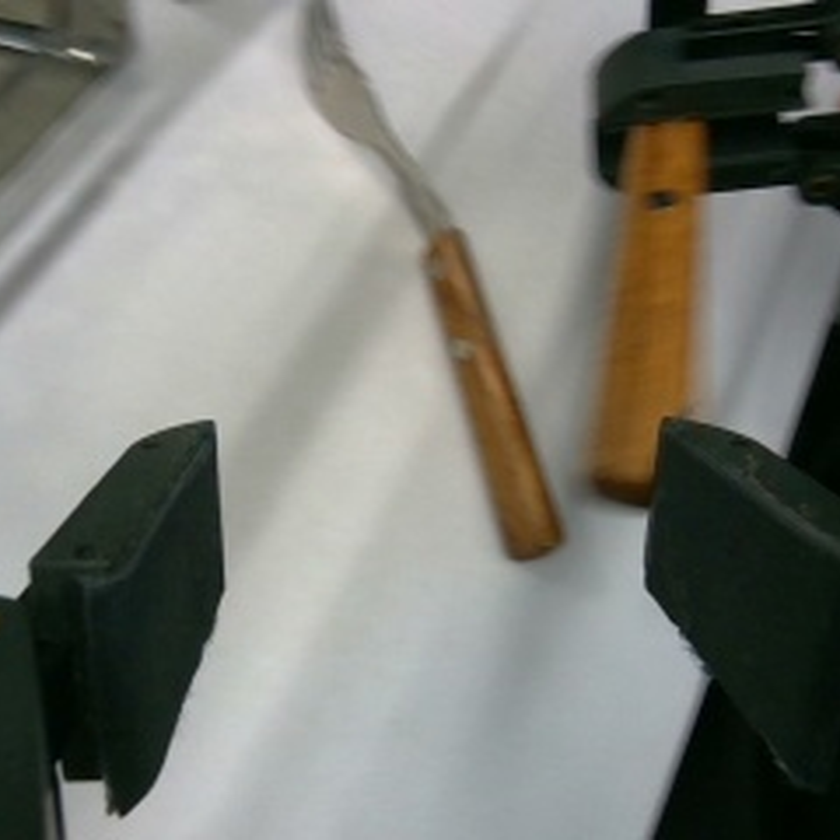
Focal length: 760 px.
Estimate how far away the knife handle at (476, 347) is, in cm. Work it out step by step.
Actual span ≈ 9.7 cm
Opposite edges: (441, 231), (538, 553)
Apparent span = √((538 - 441)² + (553 - 231)²) = 336 px
Depth = focal length × actual span / apparent span = 760 × 9.7 / 336 = 21.9 cm
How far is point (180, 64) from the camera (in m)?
0.245
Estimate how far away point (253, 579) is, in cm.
19.6
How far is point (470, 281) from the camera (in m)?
0.221
